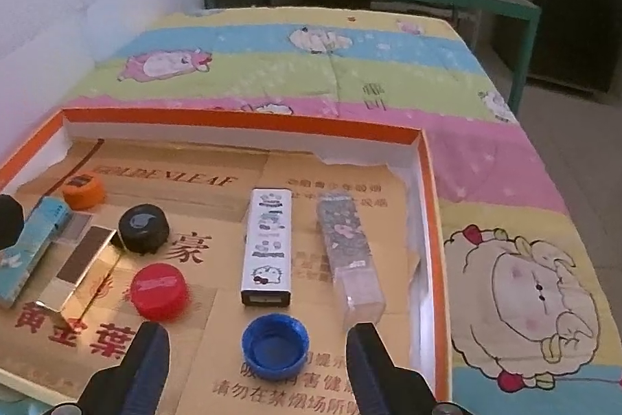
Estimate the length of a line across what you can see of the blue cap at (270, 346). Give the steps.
Physical size ~ 3.0 cm
Edges: (242, 346), (308, 346)
Apparent size = 308 - 242 = 66 px
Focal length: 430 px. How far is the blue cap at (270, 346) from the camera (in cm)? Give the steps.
Depth = focal length * physical size / apparent size = 430 * 3.0 / 66 = 19.5 cm
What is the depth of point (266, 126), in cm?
30.6
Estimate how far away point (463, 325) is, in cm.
20.0
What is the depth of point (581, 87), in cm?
158.4
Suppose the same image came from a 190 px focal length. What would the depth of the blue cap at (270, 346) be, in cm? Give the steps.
Depth = focal length * physical size / apparent size = 190 * 3.0 / 66 = 8.6 cm
